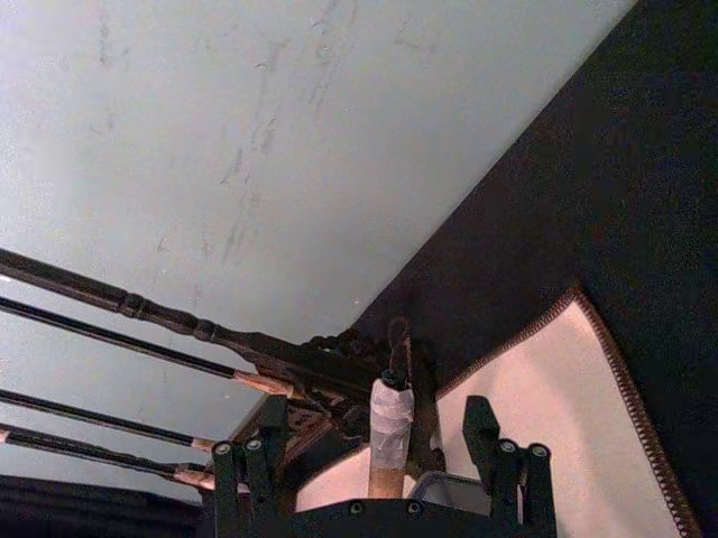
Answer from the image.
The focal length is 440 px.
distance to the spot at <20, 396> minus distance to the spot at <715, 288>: 5 inches.
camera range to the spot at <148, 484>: 37 inches.
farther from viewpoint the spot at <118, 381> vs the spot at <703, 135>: The spot at <118, 381>.
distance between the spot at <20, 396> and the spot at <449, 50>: 15 inches.
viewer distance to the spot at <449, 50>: 12 inches.
